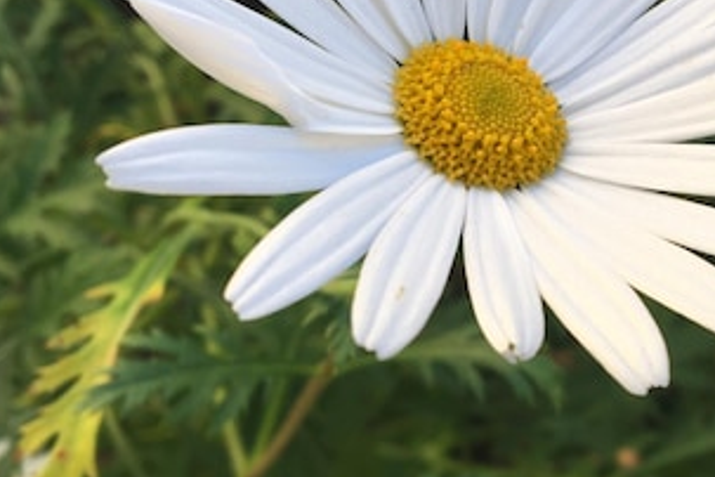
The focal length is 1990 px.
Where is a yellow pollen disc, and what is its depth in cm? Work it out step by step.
Pixel: (480, 114)
Endpoints: (399, 67), (558, 161)
Size in the image = √((558 − 399)² + (161 − 67)²) = 185 px
Real size ≈ 1.4 cm
Distance = focal length × real size ÷ size in the image = 1990 × 1.4 ÷ 185 = 15.1 cm
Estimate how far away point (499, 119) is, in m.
0.152
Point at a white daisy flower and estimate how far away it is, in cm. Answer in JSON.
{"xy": [489, 69], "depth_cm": 15.7}
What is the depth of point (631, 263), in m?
0.139
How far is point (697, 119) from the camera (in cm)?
14.8
